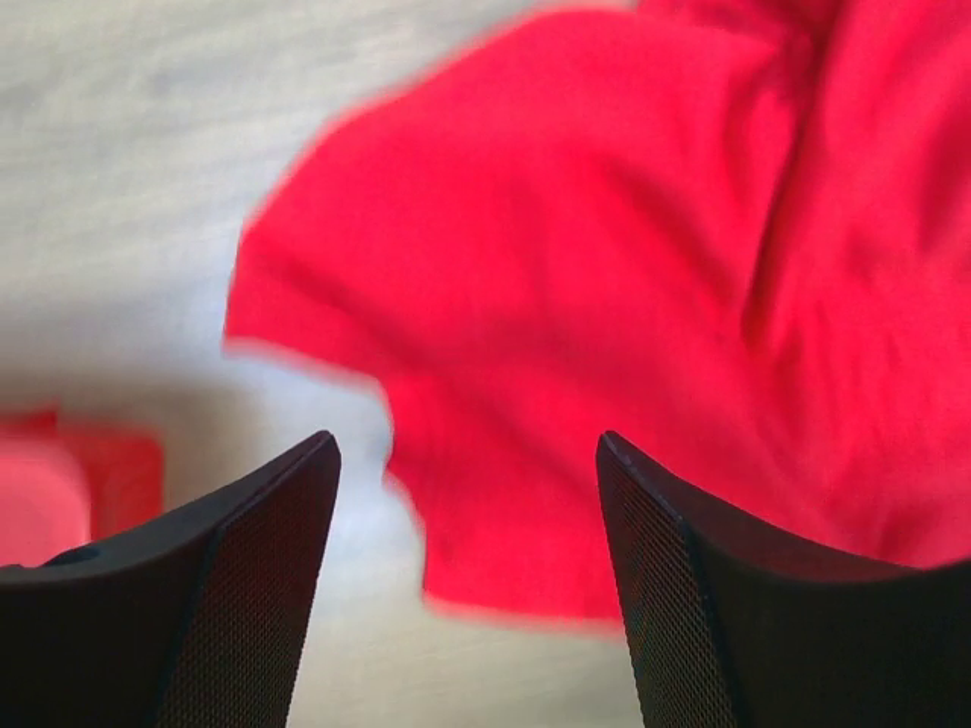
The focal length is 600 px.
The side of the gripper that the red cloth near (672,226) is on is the right.
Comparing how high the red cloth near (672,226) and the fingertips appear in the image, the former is higher.
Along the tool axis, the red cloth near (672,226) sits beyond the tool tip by 12.2 centimeters.
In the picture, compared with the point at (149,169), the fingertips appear lower.
